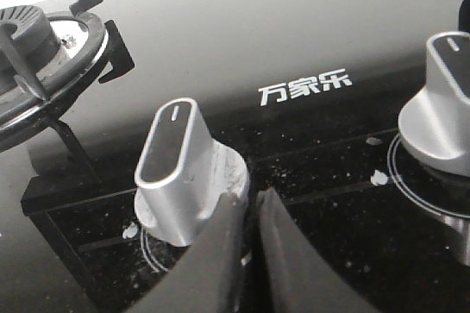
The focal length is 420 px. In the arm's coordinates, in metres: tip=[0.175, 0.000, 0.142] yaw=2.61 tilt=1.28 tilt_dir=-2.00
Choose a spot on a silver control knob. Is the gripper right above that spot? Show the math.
Silver control knob: at (181, 170)
Going straight down, the gripper lands at: (276, 287)
Gap right in the picture ≈ -0.021 m
Gap up in the picture ≈ 0.020 m
Picture right, in the arm's axes = (cos(yaw), sin(yaw)) = (cos(2.61), sin(2.61)) = (-0.862, 0.507)
Picture up, in the arm's axes = (-sin(yaw), cos(yaw)) = (-0.507, -0.862)
Move = gap right × picture right + gap up × picture up = -0.021 × (-0.862, 0.507) + 0.020 × (-0.507, -0.862) = (0.008, -0.028) m
Target = tip + move = (0.175, 0.000) + (0.008, -0.028) = (0.183, -0.028) m
Distance to move = √(0.008² + (-0.028)²) = 0.029 m
Lined up (within 0.02 m)? 0.029 ≥ 0.02, so no
